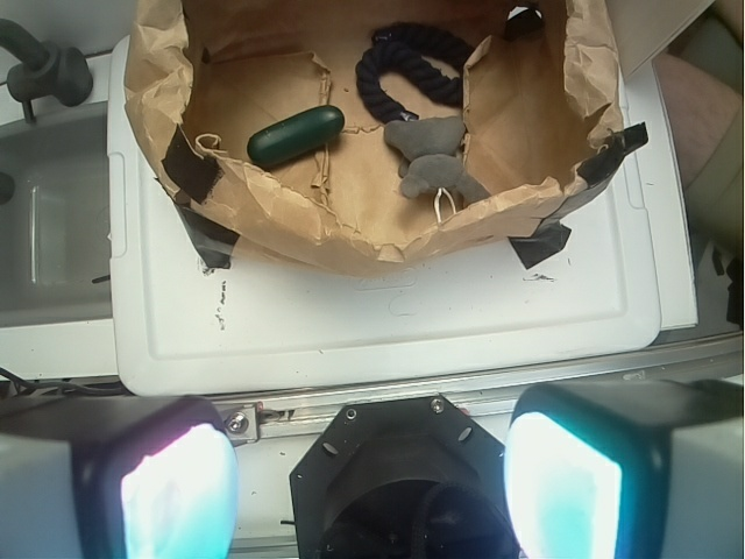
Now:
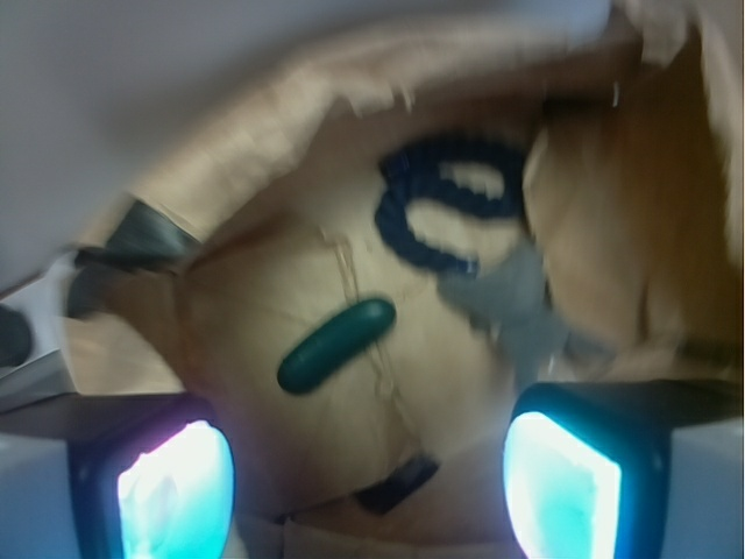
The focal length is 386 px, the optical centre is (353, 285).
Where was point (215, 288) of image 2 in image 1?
[230, 81]
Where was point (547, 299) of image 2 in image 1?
[456, 149]
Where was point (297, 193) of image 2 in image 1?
[308, 34]
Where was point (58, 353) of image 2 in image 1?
[106, 103]
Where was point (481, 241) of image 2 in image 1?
[429, 110]
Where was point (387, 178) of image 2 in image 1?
[373, 41]
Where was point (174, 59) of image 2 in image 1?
out of view
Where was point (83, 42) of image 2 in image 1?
out of view
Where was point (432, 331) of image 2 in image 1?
[370, 160]
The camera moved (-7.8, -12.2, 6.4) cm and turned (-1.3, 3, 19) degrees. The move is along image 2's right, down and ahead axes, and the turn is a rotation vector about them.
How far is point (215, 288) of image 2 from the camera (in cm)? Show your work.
Match in image 1: (230, 81)
Lens distortion: small
With the camera's turn undone = (230, 81) rotated by (1.3, -3, -19) degrees = (142, 122)
Disparity in y = 122 - 288 = -166 px
Pixels from centre = 122 - 285 = -163 px
Depth = (focal length * move down - pixels from centre * move ahead) / disparity = (386 * (-12.2) - (-163) * 6.4) / (-166) = (-4709.2 - (-1043.2)) / (-166) = -3666 / (-166) = 22.1 cm
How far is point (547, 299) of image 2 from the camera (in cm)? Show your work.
Match in image 1: (456, 149)
Lens distortion: small
With the camera's turn undone = (456, 149) rotated by (1.3, -3, -19) degrees = (385, 118)
Disparity in y = 118 - 299 = -181 px
Pixels from centre = 118 - 285 = -167 px
Depth = (focal length * move down - pixels from centre * move ahead) / disparity = (386 * (-12.2) - (-167) * 6.4) / (-181) = (-4709.2 - (-1068.8)) / (-181) = -3640.4 / (-181) = 20.1 cm
